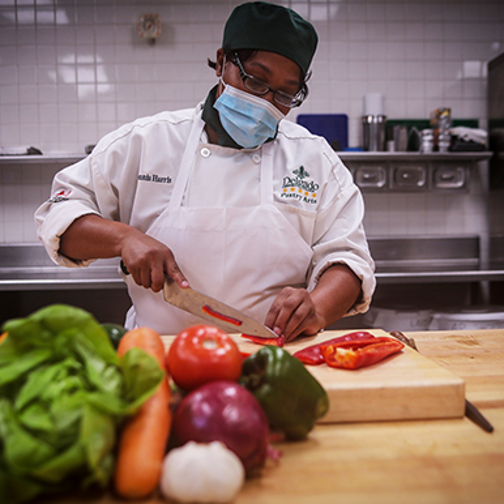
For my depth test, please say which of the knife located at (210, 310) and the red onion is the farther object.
knife
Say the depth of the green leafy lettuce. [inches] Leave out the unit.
23.9
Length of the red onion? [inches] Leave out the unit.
3.6
